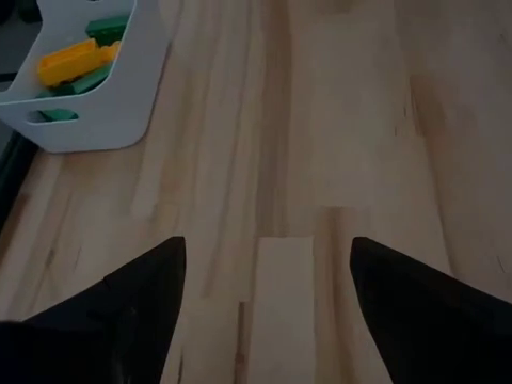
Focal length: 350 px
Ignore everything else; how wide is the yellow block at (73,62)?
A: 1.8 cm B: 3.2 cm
B

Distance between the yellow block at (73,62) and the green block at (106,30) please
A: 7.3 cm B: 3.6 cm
A

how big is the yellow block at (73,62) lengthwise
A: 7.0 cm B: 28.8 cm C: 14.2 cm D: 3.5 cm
A

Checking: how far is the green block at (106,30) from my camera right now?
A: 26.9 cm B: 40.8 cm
B

